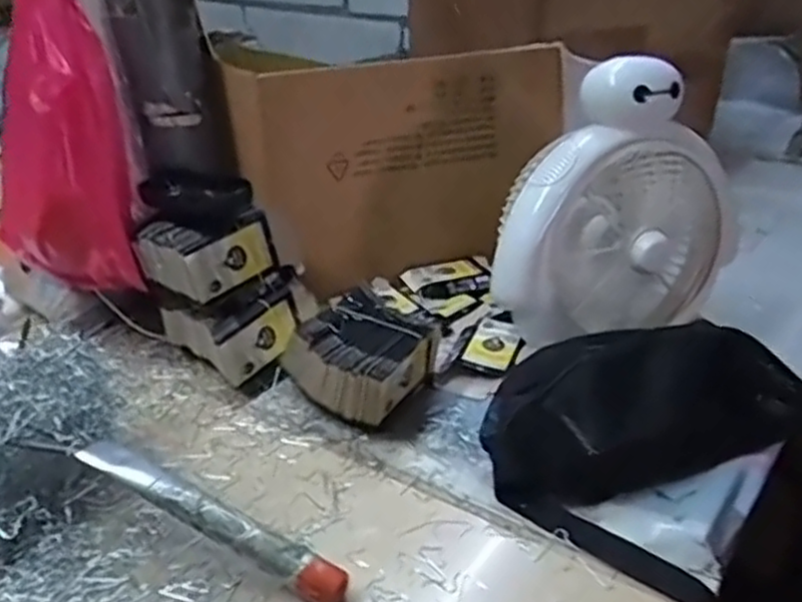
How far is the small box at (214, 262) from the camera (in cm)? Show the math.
Edge pixels: (140, 266), (275, 251)
Real size ≈ 12.8 cm
Size in pixels = √((275 - 140)² + (266 - 251)²) = 136 px
Focal length ≈ 740 px
Depth = focal length × real size / size in pixels = 740 × 12.8 / 136 = 69.6 cm
